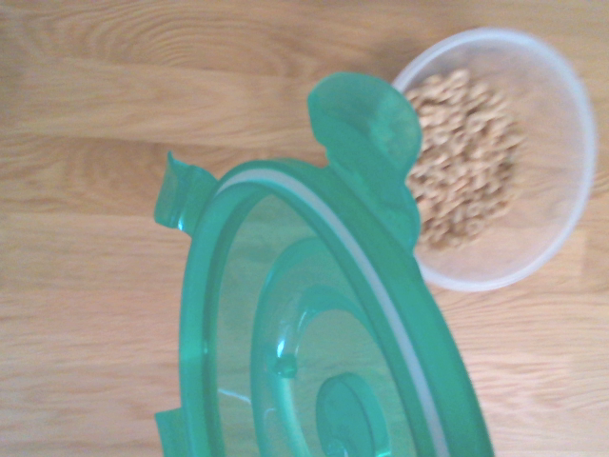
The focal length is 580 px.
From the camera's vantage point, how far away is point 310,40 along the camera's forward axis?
0.429m

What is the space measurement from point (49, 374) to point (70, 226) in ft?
0.347

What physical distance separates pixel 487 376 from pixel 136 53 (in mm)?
371

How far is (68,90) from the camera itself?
40.4 centimetres

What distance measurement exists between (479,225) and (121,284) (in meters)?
0.273

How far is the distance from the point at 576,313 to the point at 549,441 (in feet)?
0.365

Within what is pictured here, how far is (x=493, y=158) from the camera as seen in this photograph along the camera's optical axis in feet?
1.444

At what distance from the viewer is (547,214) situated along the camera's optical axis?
0.461m

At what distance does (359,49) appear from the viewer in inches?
17.16

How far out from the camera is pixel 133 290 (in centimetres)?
41.8

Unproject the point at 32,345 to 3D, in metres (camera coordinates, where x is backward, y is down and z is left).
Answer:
(-0.406, 0.085, 0.190)

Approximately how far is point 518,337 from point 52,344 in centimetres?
36.1

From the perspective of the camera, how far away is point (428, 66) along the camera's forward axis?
1.318ft

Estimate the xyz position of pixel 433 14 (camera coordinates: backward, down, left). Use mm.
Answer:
(-444, -159, -97)

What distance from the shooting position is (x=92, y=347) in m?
0.415

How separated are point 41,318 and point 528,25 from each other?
0.422m

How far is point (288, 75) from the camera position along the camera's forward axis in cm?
42.9

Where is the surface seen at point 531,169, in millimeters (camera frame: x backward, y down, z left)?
(-463, -43, -179)
